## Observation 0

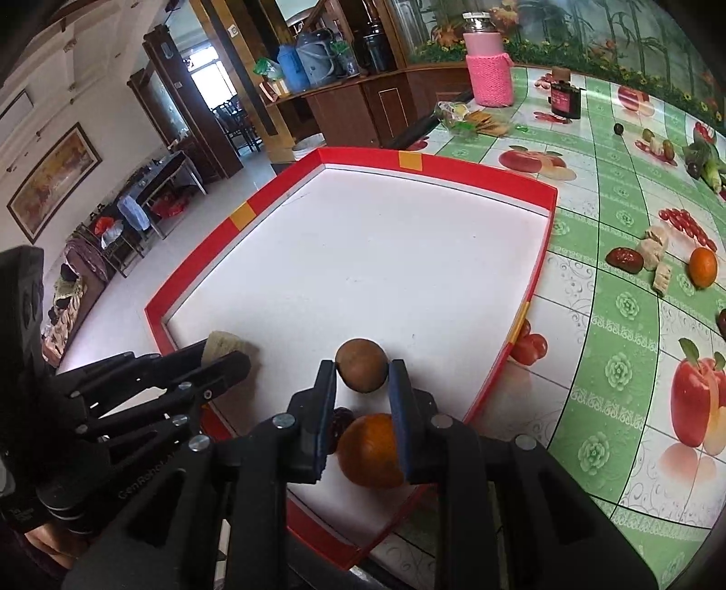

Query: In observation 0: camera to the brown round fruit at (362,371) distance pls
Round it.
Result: about 12 centimetres
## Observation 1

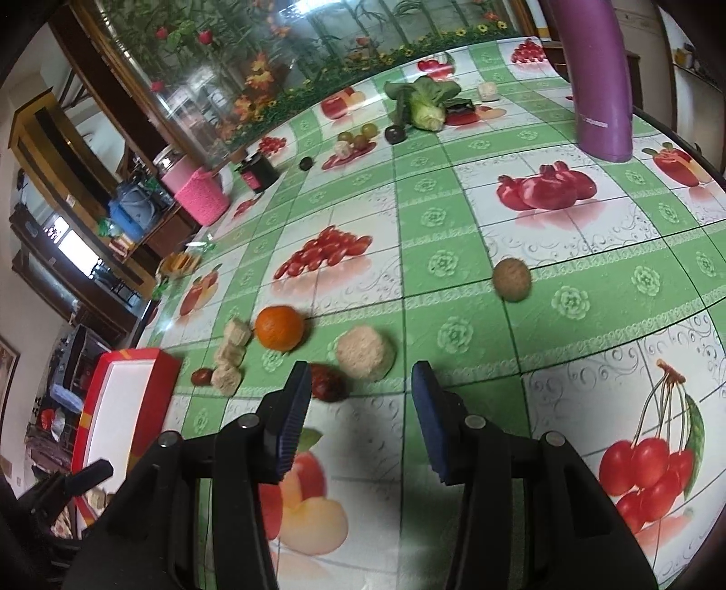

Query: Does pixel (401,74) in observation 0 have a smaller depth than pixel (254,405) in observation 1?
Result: no
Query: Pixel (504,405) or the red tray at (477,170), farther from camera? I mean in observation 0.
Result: the red tray at (477,170)
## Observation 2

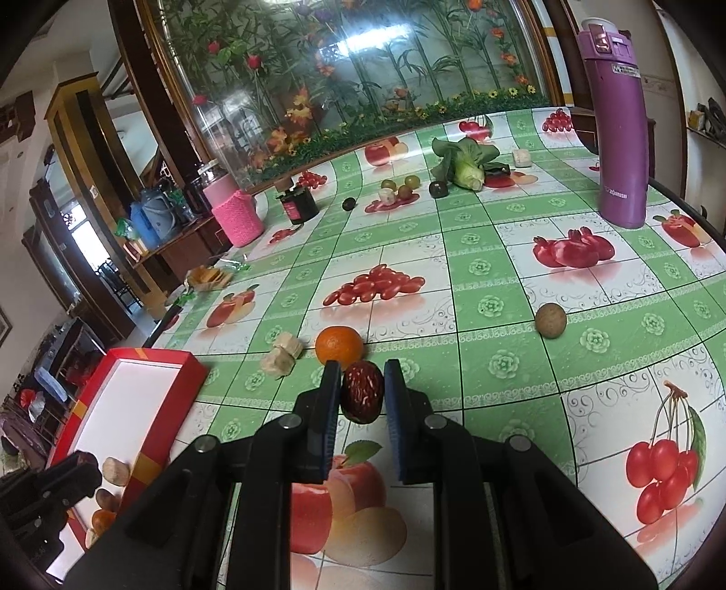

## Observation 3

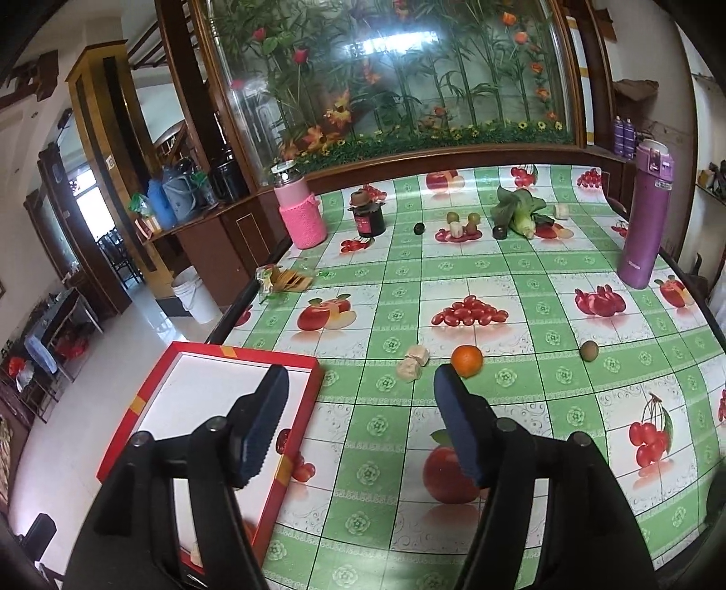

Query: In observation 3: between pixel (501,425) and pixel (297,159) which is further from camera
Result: pixel (297,159)
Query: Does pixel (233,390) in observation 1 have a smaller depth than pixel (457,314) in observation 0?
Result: no
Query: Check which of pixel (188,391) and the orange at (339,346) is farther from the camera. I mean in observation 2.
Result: pixel (188,391)
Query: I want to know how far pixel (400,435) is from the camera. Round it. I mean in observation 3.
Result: about 23 centimetres
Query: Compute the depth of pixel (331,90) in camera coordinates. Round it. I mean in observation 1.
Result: about 99 centimetres
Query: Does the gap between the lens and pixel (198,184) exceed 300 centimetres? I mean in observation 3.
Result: no
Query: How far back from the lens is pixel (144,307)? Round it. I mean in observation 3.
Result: about 246 centimetres
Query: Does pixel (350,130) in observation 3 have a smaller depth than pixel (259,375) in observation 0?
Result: no
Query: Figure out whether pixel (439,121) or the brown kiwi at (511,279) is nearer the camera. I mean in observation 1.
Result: the brown kiwi at (511,279)
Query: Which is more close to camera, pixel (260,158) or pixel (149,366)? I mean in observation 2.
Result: pixel (149,366)
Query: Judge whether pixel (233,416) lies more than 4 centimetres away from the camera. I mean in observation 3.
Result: yes
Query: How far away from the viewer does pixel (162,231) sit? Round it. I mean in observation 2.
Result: about 133 centimetres
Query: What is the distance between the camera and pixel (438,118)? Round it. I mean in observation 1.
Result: about 28 centimetres
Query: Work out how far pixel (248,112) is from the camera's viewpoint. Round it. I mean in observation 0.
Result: about 176 centimetres
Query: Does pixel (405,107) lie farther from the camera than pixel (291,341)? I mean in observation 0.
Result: yes
